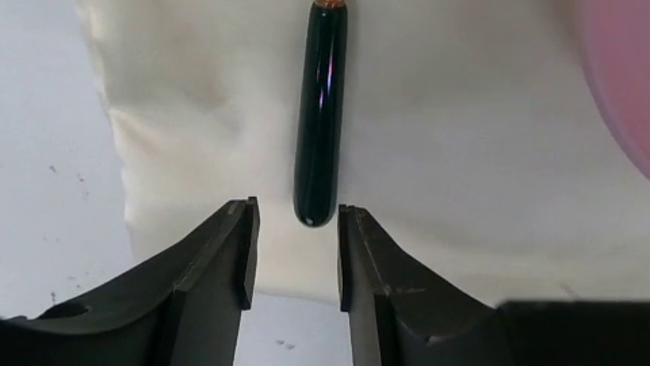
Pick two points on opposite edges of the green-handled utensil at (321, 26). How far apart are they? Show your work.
Real size ~ 1.1 cm
Opposite edges: (307, 25), (347, 28)
Size in the image = sqrt((347 - 307)**2 + (28 - 25)**2) = 40 px
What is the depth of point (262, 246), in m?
0.210
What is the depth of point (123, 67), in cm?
17.2
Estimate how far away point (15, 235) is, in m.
0.238
